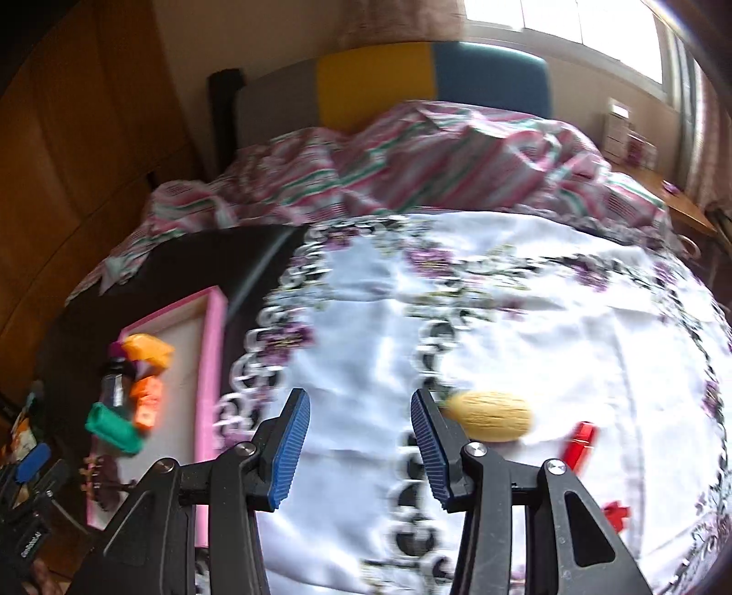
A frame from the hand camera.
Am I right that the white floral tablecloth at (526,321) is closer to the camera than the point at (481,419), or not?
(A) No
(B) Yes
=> A
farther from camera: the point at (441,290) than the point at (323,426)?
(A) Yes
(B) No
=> A
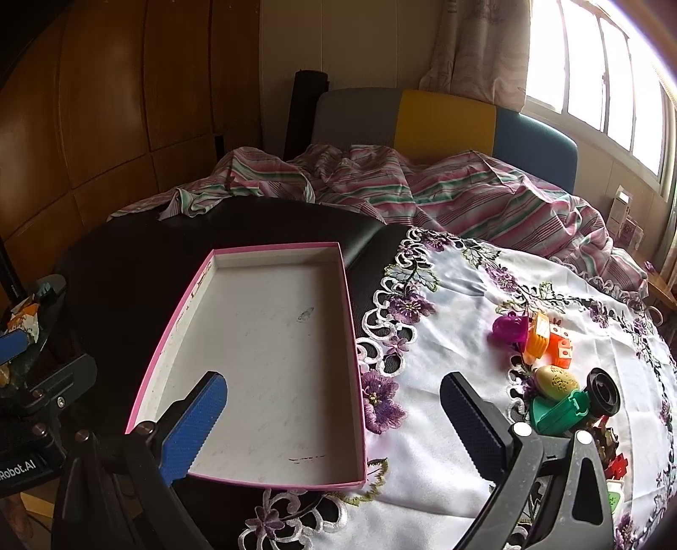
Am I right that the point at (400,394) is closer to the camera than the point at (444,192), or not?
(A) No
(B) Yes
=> B
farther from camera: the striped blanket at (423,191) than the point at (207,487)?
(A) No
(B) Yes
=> B
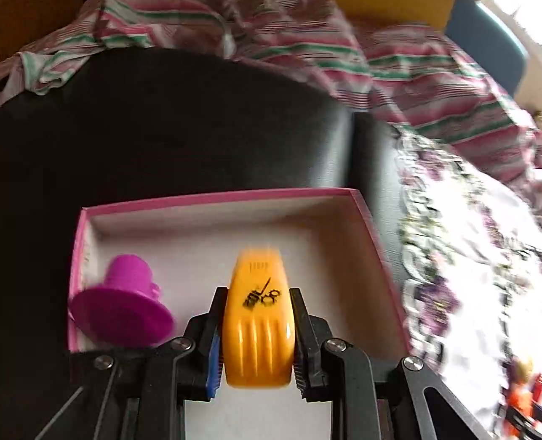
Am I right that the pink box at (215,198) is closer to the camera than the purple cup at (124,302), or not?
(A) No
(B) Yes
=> A
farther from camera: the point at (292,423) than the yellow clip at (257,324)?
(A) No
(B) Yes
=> B
